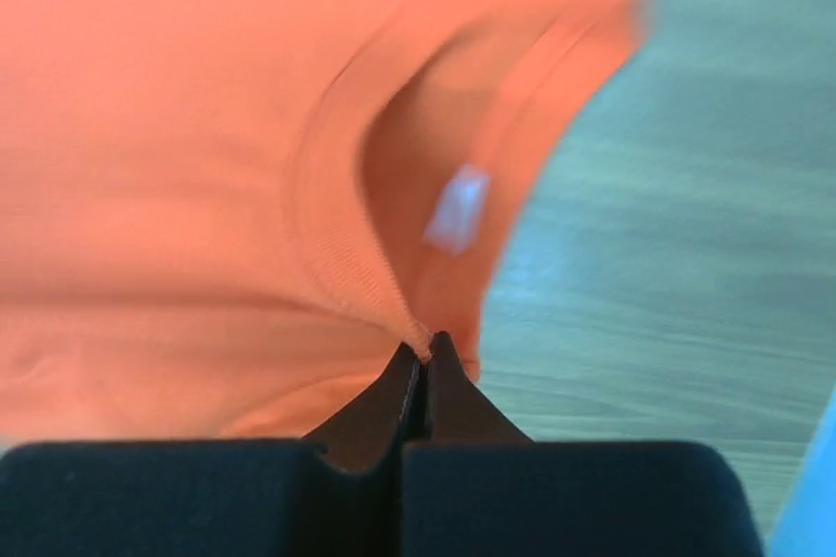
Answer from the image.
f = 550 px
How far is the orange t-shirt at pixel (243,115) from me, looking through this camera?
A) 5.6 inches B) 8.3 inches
B
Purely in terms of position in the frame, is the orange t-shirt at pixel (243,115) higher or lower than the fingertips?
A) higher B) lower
A
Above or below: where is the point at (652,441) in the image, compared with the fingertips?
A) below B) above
A
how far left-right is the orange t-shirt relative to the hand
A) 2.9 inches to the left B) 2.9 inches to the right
A
